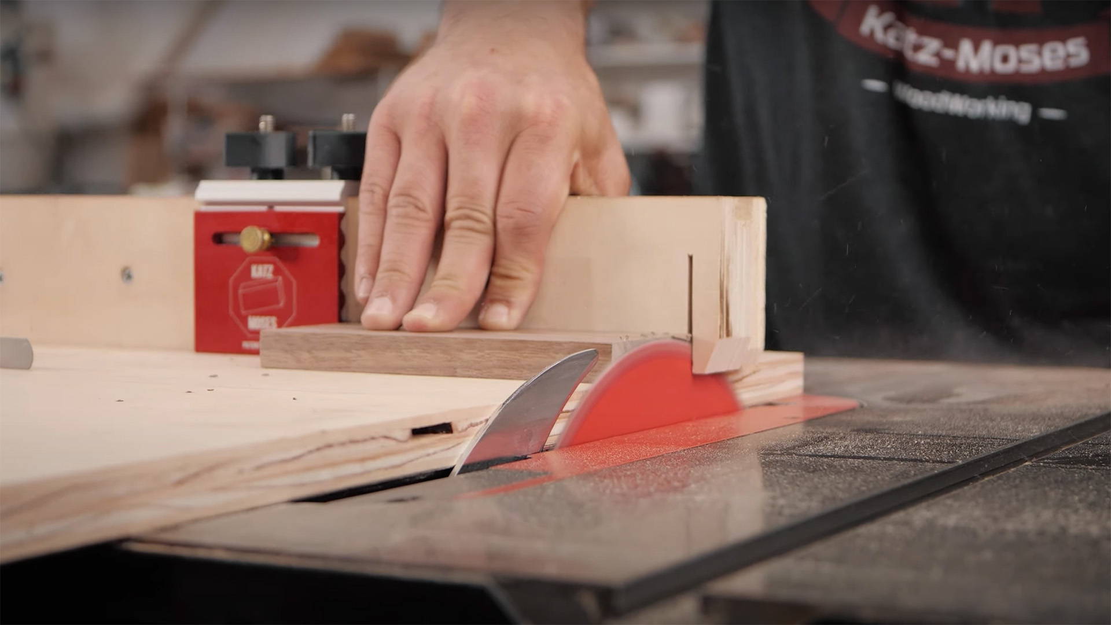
Width-wise, the black knob @ (261, 150) comes in at 3.1 centimeters.
The estimated depth of the circular saw blade @ (647, 395) from the camera is 73.0 centimeters.
The distance from the camera to the black knob @ (261, 150) is 89.8 centimeters.
